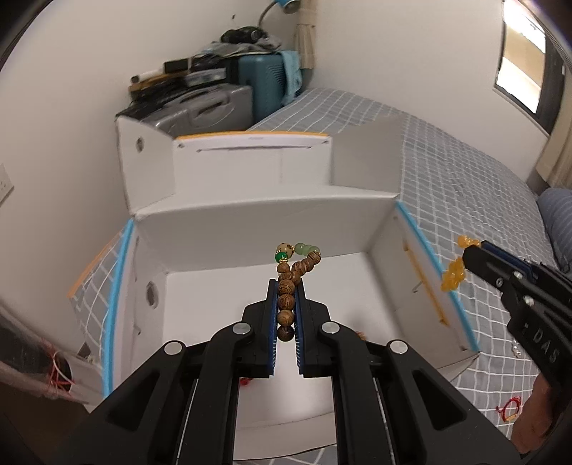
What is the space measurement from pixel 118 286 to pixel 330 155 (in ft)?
1.508

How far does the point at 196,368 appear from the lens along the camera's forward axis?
60 mm

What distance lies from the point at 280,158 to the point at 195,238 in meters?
0.271

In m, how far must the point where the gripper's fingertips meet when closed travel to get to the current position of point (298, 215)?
0.142

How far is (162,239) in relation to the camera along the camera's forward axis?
0.238m

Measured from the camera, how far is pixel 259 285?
0.295 metres

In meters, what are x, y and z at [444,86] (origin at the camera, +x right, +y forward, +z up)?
(0.790, 0.677, 0.736)

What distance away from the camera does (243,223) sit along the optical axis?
24.8cm

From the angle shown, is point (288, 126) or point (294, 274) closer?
point (294, 274)

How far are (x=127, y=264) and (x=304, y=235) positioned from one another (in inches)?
8.49

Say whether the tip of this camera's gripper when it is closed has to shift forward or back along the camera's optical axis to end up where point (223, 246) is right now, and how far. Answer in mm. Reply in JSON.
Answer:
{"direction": "forward", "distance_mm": 141}

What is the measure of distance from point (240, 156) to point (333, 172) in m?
0.207

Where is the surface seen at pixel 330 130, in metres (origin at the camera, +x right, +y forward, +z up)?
(0.165, 0.718, 0.379)

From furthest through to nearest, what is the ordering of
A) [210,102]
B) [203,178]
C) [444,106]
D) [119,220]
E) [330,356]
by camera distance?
[444,106] > [119,220] > [210,102] > [203,178] > [330,356]

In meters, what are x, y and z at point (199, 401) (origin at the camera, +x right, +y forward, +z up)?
(-0.022, 0.041, -0.042)

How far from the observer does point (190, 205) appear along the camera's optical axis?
0.712ft

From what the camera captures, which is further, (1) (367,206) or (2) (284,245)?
(1) (367,206)

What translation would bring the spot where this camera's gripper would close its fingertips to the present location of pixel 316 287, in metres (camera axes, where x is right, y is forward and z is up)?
(0.045, 0.171, -0.039)

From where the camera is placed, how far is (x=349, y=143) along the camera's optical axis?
1.271 feet

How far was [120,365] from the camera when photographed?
119 millimetres

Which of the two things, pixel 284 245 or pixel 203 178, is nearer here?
pixel 284 245

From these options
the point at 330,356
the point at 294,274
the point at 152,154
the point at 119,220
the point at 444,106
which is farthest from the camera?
the point at 444,106

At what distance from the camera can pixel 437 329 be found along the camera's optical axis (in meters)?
0.196

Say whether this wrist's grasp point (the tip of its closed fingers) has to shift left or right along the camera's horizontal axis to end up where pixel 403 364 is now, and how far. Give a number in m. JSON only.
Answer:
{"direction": "right", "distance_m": 0.038}

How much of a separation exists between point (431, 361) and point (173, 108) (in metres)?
0.761

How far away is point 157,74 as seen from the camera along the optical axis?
1.501 ft

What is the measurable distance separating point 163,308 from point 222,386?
0.258m
